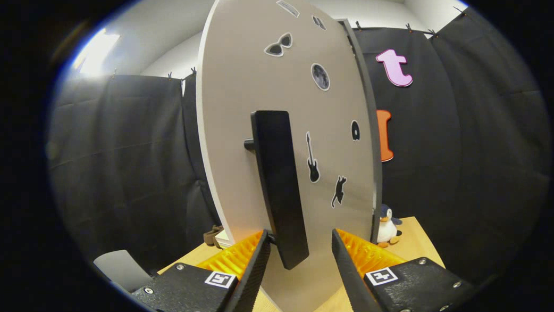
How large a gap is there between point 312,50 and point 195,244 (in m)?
1.382

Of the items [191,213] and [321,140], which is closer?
[321,140]

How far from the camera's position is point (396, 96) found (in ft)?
2.284

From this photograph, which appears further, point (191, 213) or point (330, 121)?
point (191, 213)

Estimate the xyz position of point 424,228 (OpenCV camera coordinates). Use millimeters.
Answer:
(863, 502, 671)

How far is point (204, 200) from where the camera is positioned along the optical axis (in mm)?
1120

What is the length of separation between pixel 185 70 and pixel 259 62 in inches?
57.13

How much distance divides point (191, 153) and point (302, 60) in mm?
1128

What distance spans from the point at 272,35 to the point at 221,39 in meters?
0.073

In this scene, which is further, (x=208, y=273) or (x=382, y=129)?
(x=382, y=129)

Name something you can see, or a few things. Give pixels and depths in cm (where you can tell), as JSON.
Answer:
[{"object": "handle", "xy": [278, 185]}, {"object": "wooden table", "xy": [420, 244], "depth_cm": 43.7}]

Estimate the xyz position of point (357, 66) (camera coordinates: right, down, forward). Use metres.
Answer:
(0.181, -0.244, 0.328)

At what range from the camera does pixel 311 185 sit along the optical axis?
196 mm

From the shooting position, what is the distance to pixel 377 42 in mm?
667

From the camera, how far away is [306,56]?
0.654ft

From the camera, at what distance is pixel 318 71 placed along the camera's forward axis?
0.216m

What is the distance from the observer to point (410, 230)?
56.7 centimetres

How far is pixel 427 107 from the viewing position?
2.045 feet
